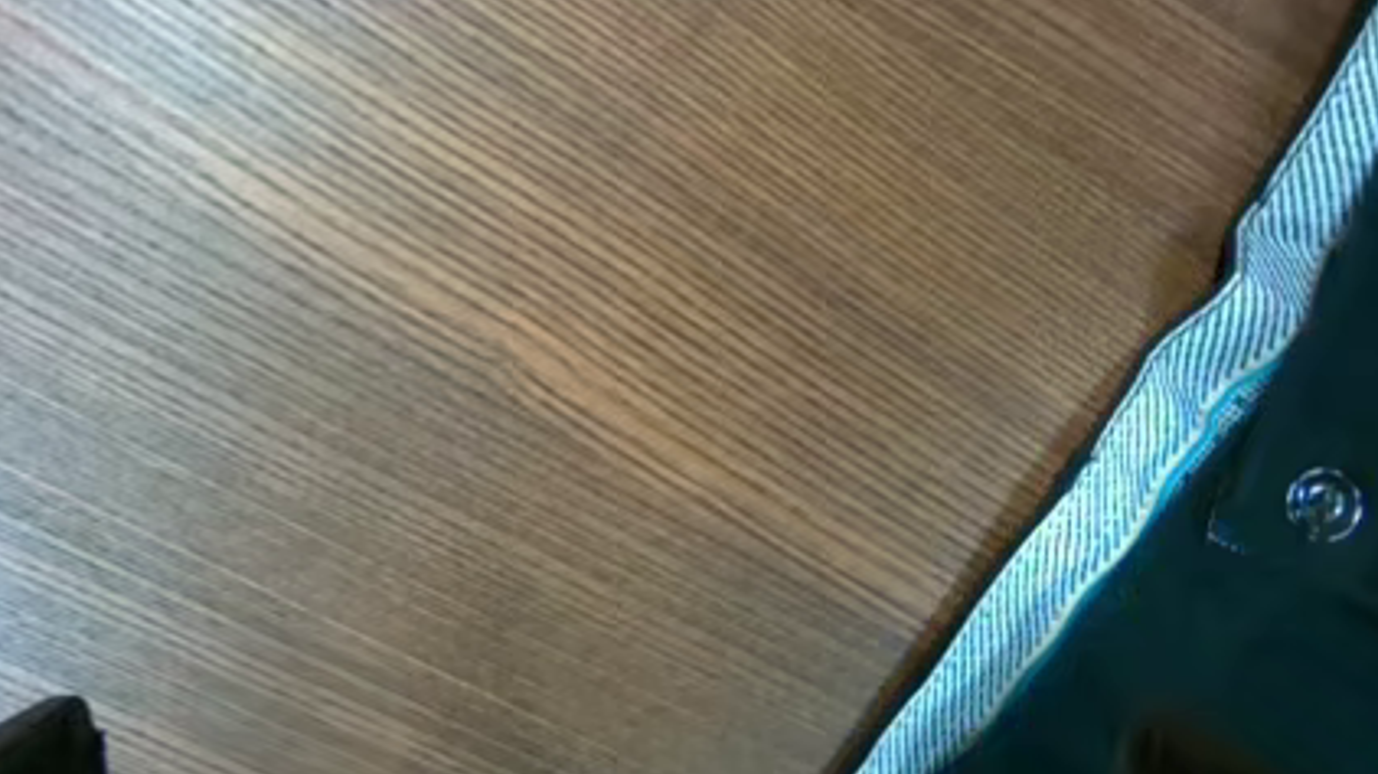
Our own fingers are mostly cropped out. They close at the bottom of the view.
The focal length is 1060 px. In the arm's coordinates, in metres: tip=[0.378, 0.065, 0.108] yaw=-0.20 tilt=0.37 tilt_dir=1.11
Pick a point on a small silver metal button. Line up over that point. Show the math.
Small silver metal button: at (1324, 501)
Going straight down, the gripper lands at: (552, 481)
Gap right in the image ≈ 0.166 m
Gap up in the image ≈ -0.004 m
Image right, in the arm's axes = (cos(yaw), sin(yaw)) = (cos(-0.20), sin(-0.20)) = (0.980, -0.199)
Image up, in the arm's axes = (-sin(yaw), cos(yaw)) = (0.199, 0.980)
Move = gap right × image right + gap up × image up = 0.166 × (0.980, -0.199) + (-0.004) × (0.199, 0.980) = (0.162, -0.037) m
Target = tip + move = (0.378, 0.065) + (0.162, -0.037) = (0.540, 0.028) m
Distance to move = √(0.162² + (-0.037)²) = 0.166 m
Already lined up (within 0.02 m)? 0.166 ≥ 0.02, so no
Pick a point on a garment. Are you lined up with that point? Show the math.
Garment: at (1376, 605)
Going straight down, the gripper lands at: (552, 481)
Gap right in the image ≈ 0.181 m
Gap up in the image ≈ -0.028 m
Image right, in the arm's axes = (cos(yaw), sin(yaw)) = (cos(-0.20), sin(-0.20)) = (0.980, -0.199)
Image up, in the arm's axes = (-sin(yaw), cos(yaw)) = (0.199, 0.980)
Move = gap right × image right + gap up × image up = 0.181 × (0.980, -0.199) + (-0.028) × (0.199, 0.980) = (0.172, -0.063) m
Target = tip + move = (0.378, 0.065) + (0.172, -0.063) = (0.550, 0.002) m
Distance to move = √(0.172² + (-0.063)²) = 0.183 m
Lined up (within 0.02 m)? 0.183 ≥ 0.02, so no
